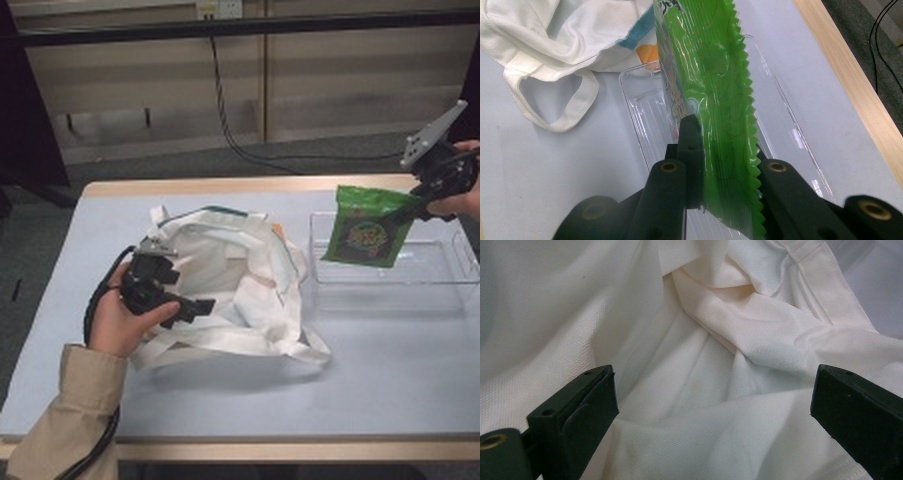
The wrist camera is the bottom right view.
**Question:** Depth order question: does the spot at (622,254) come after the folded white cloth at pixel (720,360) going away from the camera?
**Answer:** no

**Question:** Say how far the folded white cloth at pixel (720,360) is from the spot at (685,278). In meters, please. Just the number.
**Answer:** 0.085

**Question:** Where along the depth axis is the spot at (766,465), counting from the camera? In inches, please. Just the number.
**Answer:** 4.6

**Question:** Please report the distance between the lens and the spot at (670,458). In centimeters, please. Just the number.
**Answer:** 11.8

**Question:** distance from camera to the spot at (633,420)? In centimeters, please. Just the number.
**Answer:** 16.3

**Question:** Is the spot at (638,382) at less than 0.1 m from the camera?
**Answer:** no

